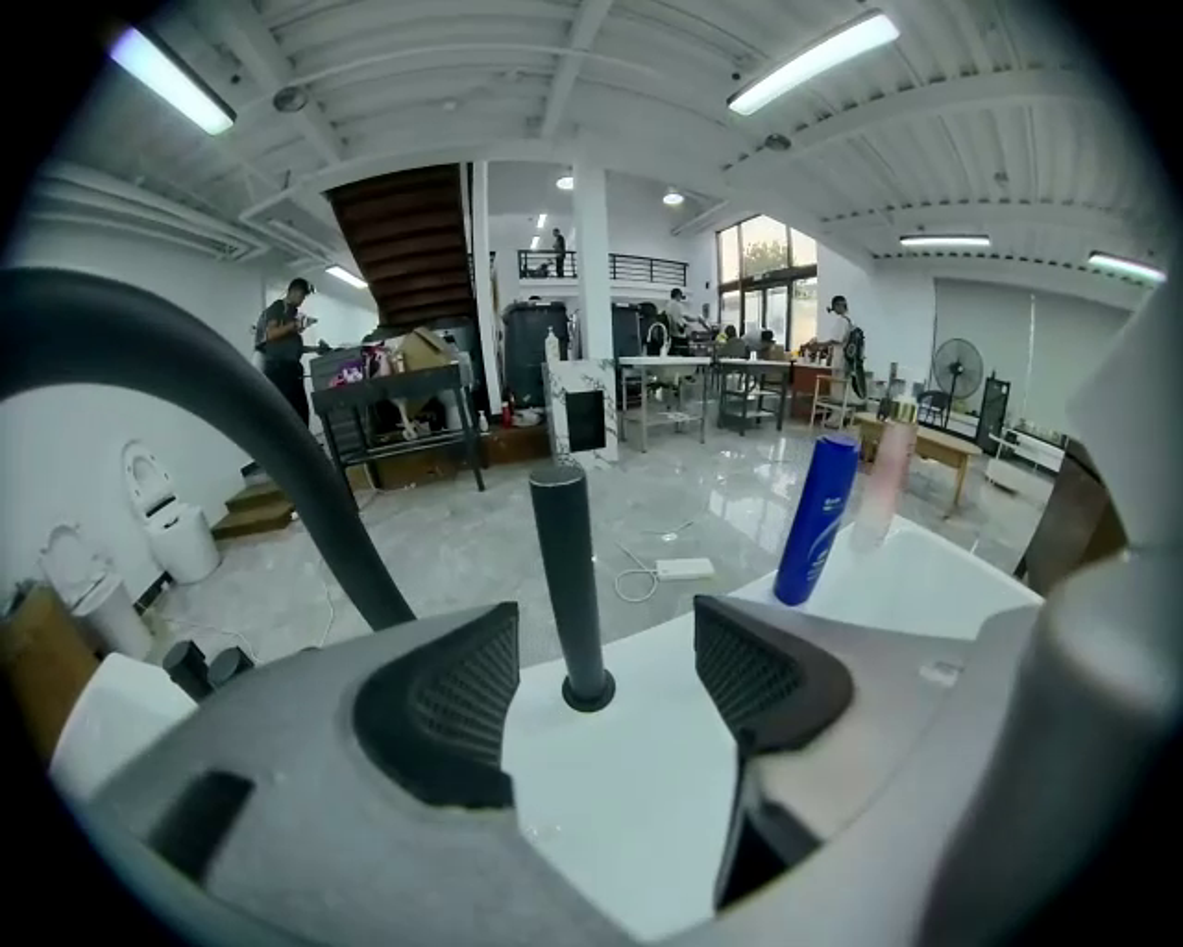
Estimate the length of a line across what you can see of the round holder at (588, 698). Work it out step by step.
Actual size ~ 2.7 cm
Opposite edges: (547, 588), (595, 580)
Apparent size = sqrt((595 - 547)**2 + (588 - 580)**2) = 49 px
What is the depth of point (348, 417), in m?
1.775
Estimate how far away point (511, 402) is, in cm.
240.9
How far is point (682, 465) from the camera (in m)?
2.132
